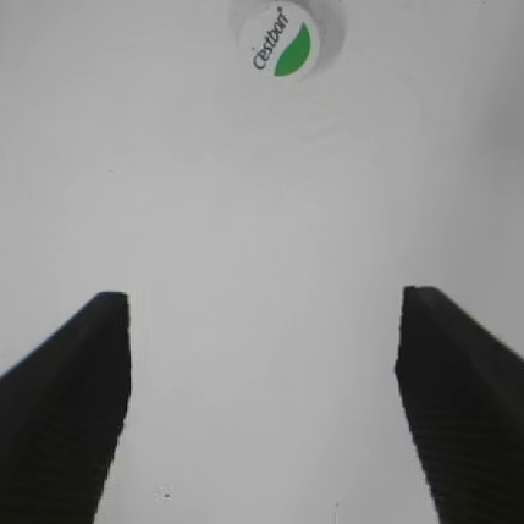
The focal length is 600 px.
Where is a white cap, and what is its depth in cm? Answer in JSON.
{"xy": [279, 42], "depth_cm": 21.7}
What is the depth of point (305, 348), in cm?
26.4
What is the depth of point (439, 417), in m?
0.099
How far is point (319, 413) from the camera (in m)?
0.274
